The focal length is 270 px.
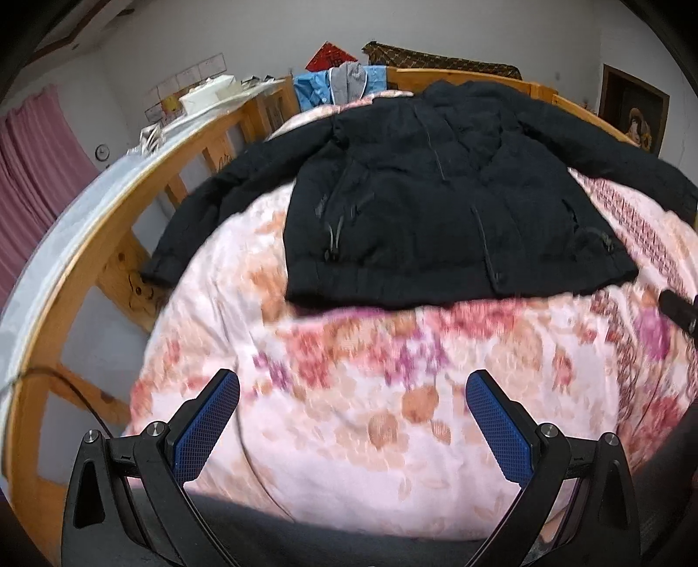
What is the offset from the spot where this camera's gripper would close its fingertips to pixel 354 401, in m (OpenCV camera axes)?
(0.001, 0.050, 0.073)

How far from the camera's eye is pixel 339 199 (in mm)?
316

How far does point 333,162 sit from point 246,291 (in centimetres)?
25.3

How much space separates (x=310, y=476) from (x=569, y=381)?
0.228 meters

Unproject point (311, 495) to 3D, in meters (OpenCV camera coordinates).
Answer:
(-0.032, 0.151, 0.161)

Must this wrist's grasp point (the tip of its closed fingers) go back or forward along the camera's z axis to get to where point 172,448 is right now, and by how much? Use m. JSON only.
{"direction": "back", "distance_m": 0.074}

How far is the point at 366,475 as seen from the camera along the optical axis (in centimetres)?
16.6

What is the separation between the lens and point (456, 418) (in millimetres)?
181

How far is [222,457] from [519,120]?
710 mm

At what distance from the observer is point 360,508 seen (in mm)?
152

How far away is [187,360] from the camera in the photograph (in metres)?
0.241

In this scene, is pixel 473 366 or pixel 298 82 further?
pixel 298 82

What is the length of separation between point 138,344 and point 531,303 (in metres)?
0.579

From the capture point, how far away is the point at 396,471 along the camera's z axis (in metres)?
0.165

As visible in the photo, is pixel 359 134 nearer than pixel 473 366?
No

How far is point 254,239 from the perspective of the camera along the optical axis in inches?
12.75

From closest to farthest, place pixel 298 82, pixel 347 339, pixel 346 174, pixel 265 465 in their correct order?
pixel 265 465 < pixel 347 339 < pixel 346 174 < pixel 298 82

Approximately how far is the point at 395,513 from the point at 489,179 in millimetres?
411

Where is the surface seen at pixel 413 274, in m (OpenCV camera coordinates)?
(0.058, -0.020, 0.257)

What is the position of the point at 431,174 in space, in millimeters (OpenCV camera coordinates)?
(112, -176, 352)

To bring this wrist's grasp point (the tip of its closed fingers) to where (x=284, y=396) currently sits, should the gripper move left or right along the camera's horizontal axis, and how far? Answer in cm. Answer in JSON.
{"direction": "left", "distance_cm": 5.9}

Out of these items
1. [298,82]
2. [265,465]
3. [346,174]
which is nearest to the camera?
[265,465]

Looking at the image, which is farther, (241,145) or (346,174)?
(241,145)

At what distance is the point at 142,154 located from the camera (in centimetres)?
40.4

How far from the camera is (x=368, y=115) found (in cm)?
42.2

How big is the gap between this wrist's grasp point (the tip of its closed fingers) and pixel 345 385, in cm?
9.1

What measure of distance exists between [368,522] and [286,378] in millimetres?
141
